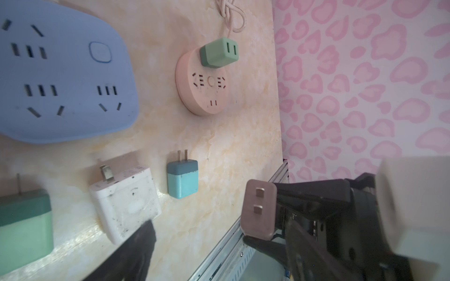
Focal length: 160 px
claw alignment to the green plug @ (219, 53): 0.4 cm right; 9.1 cm up
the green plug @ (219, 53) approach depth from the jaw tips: 18.7 cm
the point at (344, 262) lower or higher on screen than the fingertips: lower
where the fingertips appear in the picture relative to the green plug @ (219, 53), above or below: below
